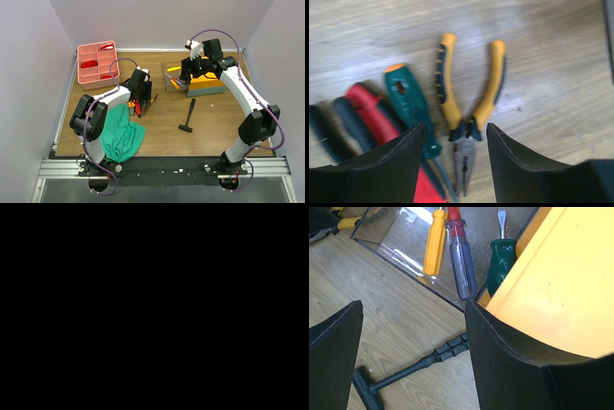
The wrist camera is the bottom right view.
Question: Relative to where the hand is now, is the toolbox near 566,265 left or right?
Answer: Right

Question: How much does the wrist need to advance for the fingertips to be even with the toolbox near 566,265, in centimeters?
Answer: 4.8 cm

